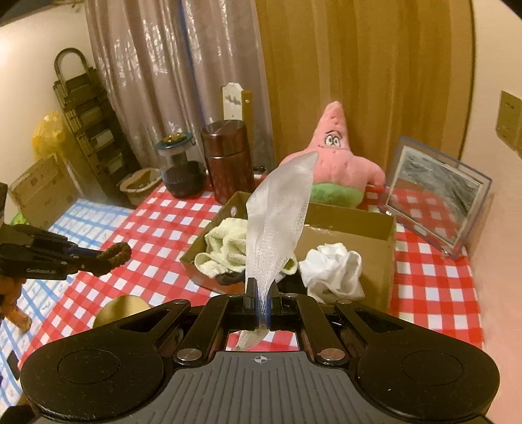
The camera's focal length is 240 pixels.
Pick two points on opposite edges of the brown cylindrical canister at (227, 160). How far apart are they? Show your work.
Real span ≈ 10.3 cm
Edges: (207, 165), (250, 156)
Apparent span = √((250 - 207)² + (165 - 156)²) = 44 px
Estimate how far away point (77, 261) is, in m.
0.217
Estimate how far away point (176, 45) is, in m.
1.198
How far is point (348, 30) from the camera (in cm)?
37.1
